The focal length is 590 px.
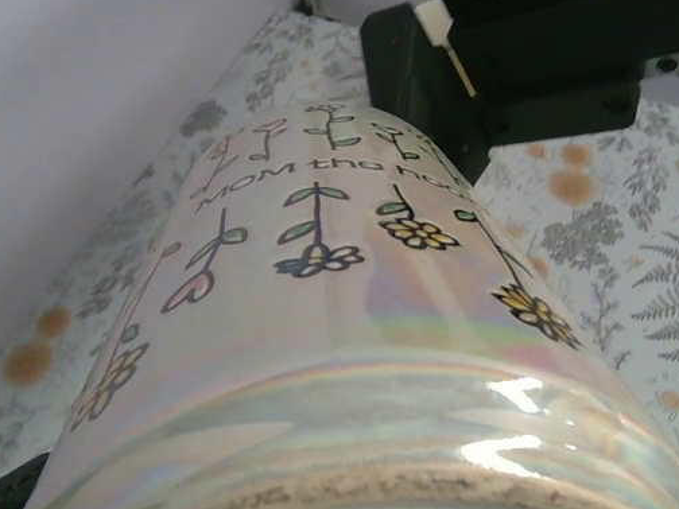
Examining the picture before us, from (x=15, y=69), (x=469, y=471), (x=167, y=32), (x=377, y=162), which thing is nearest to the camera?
(x=469, y=471)

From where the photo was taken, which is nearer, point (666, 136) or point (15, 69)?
point (15, 69)

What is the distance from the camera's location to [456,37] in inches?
7.73

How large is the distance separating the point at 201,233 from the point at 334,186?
23 mm

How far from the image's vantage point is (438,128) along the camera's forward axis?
0.187m

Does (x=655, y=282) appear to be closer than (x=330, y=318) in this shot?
No

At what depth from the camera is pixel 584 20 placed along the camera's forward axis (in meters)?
0.176

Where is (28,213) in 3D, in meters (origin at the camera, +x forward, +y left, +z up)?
(0.478, 0.254, 0.033)

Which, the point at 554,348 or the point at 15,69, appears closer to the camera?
the point at 554,348

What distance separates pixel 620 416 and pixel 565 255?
1.588 feet

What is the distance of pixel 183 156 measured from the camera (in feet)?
1.969

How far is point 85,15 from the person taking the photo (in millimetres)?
465

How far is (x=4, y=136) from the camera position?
17.03 inches

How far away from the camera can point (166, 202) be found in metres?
0.568

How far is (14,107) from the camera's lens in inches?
17.01

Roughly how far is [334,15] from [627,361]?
553 millimetres

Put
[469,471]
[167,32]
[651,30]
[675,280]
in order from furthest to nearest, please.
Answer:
1. [167,32]
2. [675,280]
3. [651,30]
4. [469,471]

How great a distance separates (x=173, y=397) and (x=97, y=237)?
0.539m

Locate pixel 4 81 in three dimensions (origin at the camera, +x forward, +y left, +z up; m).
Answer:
(0.418, 0.239, 0.123)

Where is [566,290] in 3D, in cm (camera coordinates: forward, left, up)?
(49.0, -19.2, -3.0)

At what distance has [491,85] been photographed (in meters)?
0.206

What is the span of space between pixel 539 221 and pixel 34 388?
45.5cm
